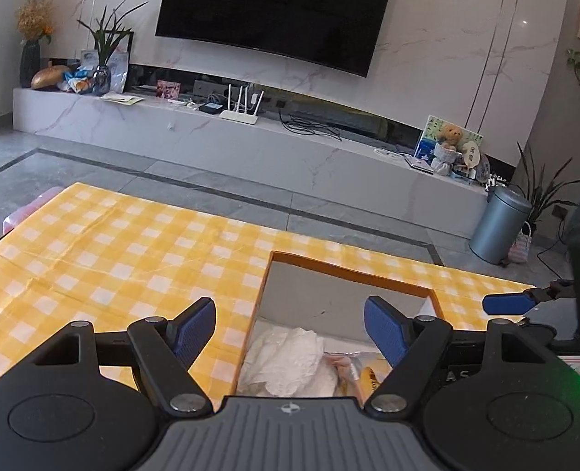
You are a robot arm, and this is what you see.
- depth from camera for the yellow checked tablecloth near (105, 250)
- 47 centimetres
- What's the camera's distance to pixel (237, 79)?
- 172 centimetres
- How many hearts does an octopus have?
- An octopus has three hearts.
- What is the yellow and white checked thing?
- A tablecloth
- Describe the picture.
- A black robot gripper hovers over an open box of crumpled packaging on a yellow and white checked cloth, with a long low cabinet along the wall behind.
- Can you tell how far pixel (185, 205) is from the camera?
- 141 centimetres
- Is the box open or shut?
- Open
